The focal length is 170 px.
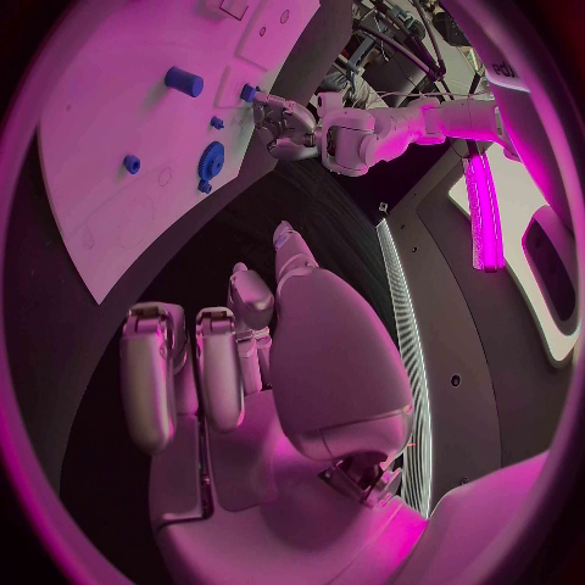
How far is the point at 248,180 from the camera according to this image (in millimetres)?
528

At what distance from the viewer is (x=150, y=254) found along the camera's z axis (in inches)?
9.22

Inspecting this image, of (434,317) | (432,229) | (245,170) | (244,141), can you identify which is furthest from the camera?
(432,229)

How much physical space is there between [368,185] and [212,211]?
2.77m

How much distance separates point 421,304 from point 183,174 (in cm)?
190.2

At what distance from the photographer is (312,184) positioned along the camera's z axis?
1.60 m

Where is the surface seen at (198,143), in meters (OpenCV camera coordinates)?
(-0.135, -0.180, 0.186)

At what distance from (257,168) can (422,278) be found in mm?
1818

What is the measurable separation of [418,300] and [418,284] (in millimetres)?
166

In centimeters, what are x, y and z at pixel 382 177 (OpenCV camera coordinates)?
(154.5, -151.4, 218.1)

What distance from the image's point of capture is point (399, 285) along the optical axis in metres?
1.69

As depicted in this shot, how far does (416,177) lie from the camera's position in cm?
194.4

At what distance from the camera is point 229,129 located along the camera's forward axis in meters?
0.23

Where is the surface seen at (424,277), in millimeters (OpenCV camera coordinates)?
(1475, -132, 1403)

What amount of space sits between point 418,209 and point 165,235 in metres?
2.75

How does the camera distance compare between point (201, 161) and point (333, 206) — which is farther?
point (333, 206)

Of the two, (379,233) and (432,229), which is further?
(379,233)

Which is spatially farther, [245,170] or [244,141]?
[245,170]

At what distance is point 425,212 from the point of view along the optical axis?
1.65 meters

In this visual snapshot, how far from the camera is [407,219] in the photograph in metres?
1.95

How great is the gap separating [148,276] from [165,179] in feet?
0.56

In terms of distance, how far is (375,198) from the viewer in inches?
94.45

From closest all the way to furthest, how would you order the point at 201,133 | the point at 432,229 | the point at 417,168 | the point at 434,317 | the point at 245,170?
the point at 201,133, the point at 245,170, the point at 434,317, the point at 432,229, the point at 417,168
